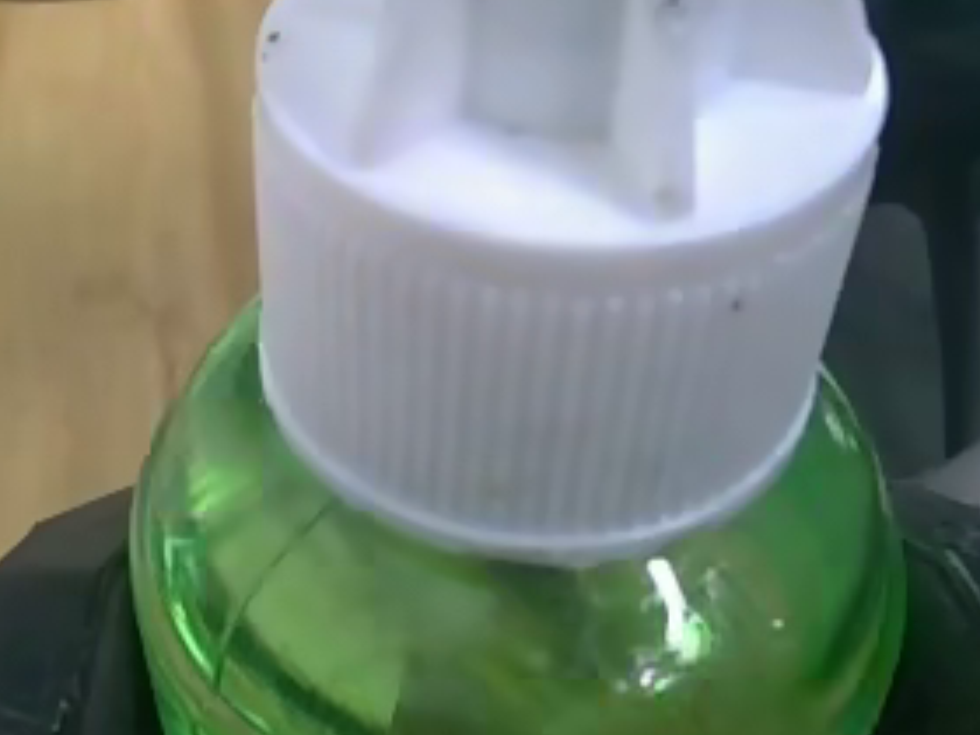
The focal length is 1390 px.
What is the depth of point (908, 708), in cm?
7.5
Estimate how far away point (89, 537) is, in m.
0.079
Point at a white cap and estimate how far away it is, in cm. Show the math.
Position in the image: (572, 85)
Opposite edges: (260, 61), (876, 61)
Apparent size = 876 - 260 = 616 px
Real size ~ 2.6 cm
Depth = focal length * real size / apparent size = 1390 * 2.6 / 616 = 5.9 cm
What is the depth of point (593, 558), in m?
0.062
